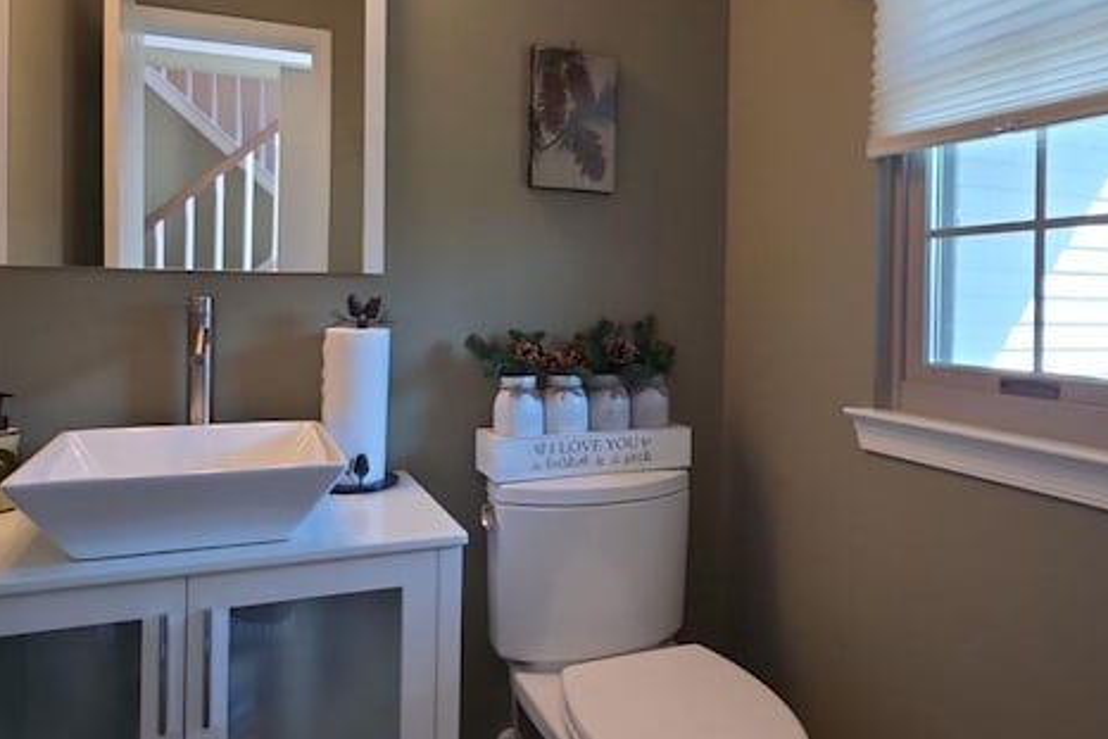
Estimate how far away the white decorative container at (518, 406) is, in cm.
157.4
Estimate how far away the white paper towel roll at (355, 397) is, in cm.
149.8
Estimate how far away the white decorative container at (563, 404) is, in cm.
161.8
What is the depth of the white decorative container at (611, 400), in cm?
166.7
